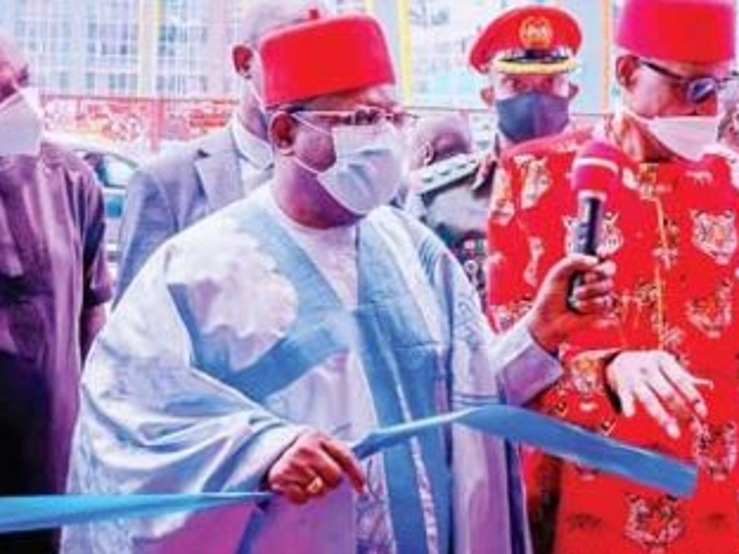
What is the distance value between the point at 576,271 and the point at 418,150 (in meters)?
3.63

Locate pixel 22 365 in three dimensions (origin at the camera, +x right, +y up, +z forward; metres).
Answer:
(-0.81, -0.21, 3.41)

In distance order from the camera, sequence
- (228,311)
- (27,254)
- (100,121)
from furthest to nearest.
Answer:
(100,121) → (27,254) → (228,311)

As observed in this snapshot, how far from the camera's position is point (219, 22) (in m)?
32.9

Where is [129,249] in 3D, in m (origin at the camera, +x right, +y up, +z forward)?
(-0.60, 0.07, 3.61)

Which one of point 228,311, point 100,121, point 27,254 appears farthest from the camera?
point 100,121

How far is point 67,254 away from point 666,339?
1613 mm

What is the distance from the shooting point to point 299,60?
2483 millimetres

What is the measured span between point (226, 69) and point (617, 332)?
101 feet

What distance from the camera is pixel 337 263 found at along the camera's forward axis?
8.06 feet

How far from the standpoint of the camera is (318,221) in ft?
8.12

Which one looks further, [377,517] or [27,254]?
[27,254]

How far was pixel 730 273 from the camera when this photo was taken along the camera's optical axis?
2.71 meters

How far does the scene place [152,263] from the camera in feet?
8.00

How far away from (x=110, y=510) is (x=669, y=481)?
3.05ft

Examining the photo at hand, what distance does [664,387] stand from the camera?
2308 millimetres

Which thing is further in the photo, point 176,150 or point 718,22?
point 176,150

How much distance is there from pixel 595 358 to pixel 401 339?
365 mm

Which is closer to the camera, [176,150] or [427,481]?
[427,481]

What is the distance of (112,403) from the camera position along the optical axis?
2353 mm

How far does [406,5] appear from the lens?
69.1 ft

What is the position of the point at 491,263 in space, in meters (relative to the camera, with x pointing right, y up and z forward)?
(0.24, 0.03, 2.73)

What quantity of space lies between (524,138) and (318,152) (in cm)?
181
